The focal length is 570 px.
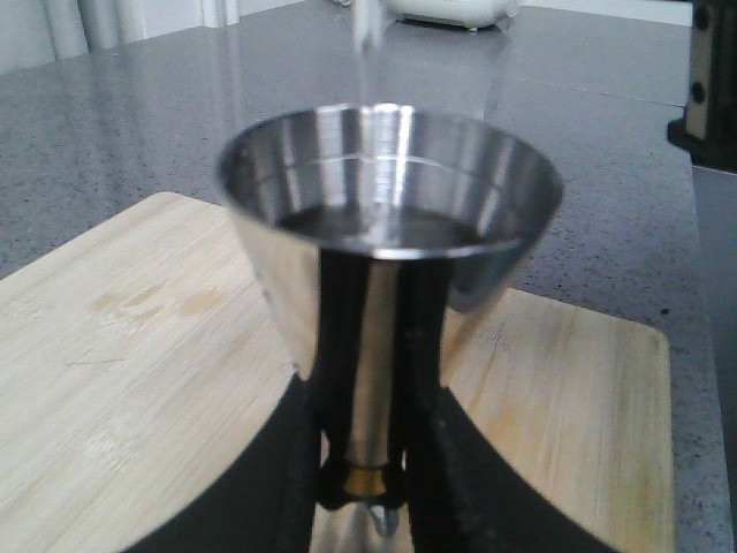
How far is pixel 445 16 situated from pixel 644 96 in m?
0.344

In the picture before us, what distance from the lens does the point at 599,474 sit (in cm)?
18.6

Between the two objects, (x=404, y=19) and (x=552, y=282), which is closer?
(x=552, y=282)

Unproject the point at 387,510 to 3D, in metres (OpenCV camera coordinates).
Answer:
(0.003, 0.039, 0.086)

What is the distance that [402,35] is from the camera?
0.819 m

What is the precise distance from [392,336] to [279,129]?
0.150 feet

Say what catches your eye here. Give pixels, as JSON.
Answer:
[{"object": "thin stream", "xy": [366, 47]}]

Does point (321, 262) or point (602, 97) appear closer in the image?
point (321, 262)

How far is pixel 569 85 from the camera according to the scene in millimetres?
645

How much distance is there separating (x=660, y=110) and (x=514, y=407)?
1.617ft

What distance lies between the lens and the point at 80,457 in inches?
7.15

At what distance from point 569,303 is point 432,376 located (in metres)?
0.228

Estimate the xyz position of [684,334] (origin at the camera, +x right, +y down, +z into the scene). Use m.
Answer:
(0.151, 0.039, 0.274)

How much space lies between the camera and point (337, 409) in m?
0.091

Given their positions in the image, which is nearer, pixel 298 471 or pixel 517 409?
pixel 298 471

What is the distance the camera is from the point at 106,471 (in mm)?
178

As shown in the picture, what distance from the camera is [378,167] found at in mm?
106

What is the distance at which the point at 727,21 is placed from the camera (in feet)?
0.363
